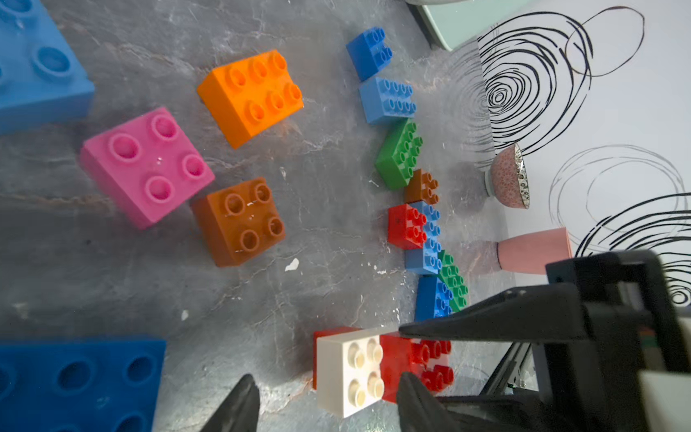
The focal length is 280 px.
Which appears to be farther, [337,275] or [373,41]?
[373,41]

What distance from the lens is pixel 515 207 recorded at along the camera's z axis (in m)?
0.53

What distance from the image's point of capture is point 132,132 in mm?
95

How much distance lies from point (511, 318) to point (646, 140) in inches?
26.81

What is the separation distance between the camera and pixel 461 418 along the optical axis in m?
0.13

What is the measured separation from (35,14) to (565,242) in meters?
0.61

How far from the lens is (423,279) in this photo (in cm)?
28.2

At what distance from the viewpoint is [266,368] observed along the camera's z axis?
14.0cm

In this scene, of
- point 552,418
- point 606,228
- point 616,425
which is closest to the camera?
point 616,425

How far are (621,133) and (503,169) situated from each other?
0.907 feet

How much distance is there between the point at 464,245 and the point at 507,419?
0.923 ft

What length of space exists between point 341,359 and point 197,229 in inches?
3.56

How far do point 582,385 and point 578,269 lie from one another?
0.05 meters

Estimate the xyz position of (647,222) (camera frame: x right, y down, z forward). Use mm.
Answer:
(566, 13, 559)

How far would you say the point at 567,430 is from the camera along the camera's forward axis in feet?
0.41

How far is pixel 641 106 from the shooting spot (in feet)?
1.86

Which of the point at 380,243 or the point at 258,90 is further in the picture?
the point at 380,243

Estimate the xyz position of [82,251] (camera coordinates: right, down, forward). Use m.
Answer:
(-0.095, 0.012, 0.092)

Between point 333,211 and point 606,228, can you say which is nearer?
point 333,211

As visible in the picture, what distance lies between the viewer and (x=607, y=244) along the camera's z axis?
591 mm

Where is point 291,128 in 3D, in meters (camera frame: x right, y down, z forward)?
(-0.036, -0.054, 0.182)

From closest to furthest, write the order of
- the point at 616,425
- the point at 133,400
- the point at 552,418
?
the point at 133,400
the point at 616,425
the point at 552,418

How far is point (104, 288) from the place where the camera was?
0.312 feet
